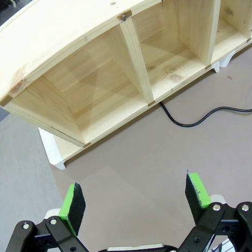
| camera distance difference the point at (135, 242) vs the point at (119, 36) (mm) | 160 |
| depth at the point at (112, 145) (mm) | 516 |
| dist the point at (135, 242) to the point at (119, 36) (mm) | 461 |
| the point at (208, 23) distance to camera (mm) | 321 |
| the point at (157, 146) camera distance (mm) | 487 |
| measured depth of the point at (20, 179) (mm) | 1547 |
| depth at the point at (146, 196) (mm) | 454 |
